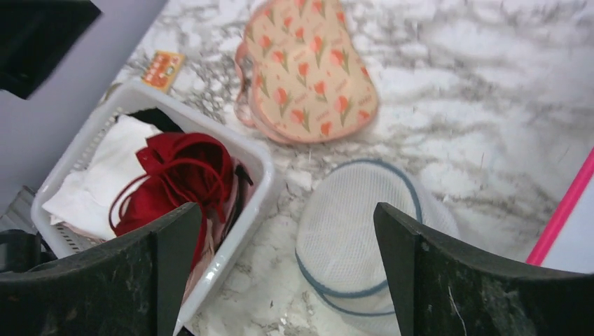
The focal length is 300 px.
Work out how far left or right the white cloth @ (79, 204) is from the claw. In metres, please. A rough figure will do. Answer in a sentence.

The horizontal offset in the image from the tool tip to the white cloth @ (79, 204) is 0.31 m to the left.

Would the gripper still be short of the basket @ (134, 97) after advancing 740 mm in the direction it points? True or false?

false

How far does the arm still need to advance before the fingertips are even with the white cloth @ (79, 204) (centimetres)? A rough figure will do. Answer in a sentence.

Moving straight along its axis, the tool tip reaches the level of the white cloth @ (79, 204) after 16 cm.

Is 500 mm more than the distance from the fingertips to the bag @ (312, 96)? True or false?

true

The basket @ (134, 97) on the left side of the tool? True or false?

true

